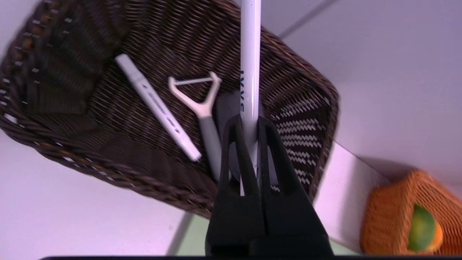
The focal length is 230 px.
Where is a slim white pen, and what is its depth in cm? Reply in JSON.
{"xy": [140, 83], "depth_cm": 27.2}
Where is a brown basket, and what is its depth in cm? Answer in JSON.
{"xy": [74, 109], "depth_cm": 23.6}
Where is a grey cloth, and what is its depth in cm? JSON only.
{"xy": [226, 103], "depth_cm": 32.0}
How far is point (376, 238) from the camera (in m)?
0.40
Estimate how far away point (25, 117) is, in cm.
16.5
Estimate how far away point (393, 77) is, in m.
0.25
